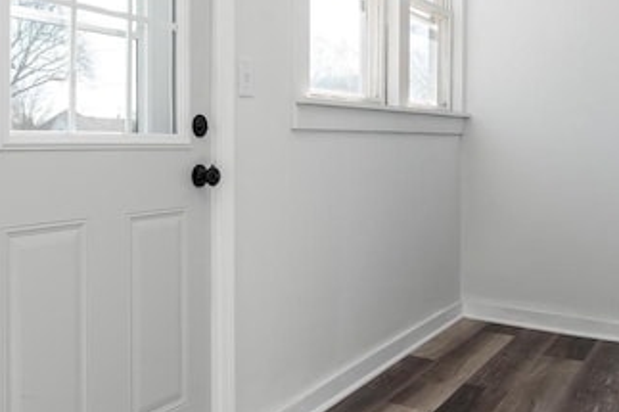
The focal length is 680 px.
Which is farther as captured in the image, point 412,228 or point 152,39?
point 412,228

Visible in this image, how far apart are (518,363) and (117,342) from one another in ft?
6.70

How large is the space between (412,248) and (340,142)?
90 cm

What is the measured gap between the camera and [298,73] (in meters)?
2.30

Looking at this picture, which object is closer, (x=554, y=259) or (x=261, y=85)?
(x=261, y=85)

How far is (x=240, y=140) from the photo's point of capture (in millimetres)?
2009

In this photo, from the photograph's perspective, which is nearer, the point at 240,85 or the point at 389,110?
the point at 240,85

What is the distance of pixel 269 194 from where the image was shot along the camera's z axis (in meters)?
2.16

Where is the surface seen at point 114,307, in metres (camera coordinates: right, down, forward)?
(-0.48, 0.25, 1.64)

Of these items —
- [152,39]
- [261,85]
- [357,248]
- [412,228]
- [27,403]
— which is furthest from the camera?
[412,228]

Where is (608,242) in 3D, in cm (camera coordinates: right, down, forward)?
(149, 18, 350)

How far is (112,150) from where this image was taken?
1610 mm

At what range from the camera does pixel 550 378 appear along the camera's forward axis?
115 inches

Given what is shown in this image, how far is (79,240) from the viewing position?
5.05ft

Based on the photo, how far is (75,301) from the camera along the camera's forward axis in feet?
5.05

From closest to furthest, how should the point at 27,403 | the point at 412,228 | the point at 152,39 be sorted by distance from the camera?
the point at 27,403 → the point at 152,39 → the point at 412,228

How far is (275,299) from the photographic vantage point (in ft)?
7.29

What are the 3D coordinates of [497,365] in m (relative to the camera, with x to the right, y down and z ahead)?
(0.82, 0.69, 3.07)

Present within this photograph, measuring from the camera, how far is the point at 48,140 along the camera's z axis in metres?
1.45

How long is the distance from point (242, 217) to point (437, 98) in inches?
81.4

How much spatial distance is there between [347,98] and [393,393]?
3.87ft

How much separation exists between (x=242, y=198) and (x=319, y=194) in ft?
1.63

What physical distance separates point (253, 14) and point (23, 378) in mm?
1221
